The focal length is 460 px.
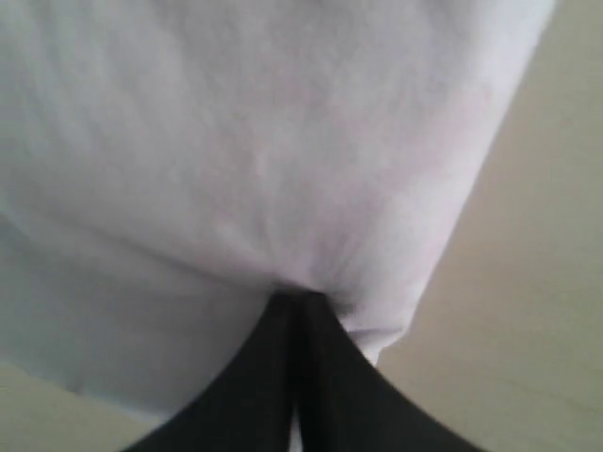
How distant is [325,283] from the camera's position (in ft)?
0.448

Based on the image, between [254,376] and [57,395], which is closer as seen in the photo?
[254,376]

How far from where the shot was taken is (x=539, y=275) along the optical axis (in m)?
0.135

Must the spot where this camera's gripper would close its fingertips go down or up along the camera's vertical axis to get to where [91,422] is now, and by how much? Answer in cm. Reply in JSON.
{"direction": "down", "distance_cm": 6.1}

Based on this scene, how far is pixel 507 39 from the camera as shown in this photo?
0.115 m

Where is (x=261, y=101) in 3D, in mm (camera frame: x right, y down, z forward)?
(-10, -28, 125)

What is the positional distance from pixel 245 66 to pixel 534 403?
0.442 feet

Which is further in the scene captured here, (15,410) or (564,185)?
(15,410)

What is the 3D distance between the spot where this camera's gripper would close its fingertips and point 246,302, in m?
0.027

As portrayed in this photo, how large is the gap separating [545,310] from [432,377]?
41 mm

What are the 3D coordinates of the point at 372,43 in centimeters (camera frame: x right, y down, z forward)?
(1.8, -4.1, 11.8)

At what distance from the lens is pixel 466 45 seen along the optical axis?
114 millimetres

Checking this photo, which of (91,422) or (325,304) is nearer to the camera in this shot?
(325,304)

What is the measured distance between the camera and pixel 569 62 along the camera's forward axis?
4.68 inches

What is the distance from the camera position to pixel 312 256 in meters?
0.134

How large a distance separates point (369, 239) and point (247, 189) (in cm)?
3.8

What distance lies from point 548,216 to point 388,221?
4.4 cm

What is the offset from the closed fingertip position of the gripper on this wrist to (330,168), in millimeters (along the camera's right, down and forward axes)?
(9, -42, 6)

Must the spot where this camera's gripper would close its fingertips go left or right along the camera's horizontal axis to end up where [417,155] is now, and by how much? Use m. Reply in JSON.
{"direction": "right", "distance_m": 0.032}

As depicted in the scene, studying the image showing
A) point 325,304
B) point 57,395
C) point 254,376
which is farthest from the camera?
point 57,395

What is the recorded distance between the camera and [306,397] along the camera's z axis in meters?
0.098

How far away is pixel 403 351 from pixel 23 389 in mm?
168

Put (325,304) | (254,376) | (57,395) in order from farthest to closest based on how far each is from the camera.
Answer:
(57,395)
(325,304)
(254,376)

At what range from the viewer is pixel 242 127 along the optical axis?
127mm

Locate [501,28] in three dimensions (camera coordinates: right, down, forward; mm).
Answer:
(49, -43, 114)

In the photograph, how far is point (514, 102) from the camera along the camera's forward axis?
124 millimetres
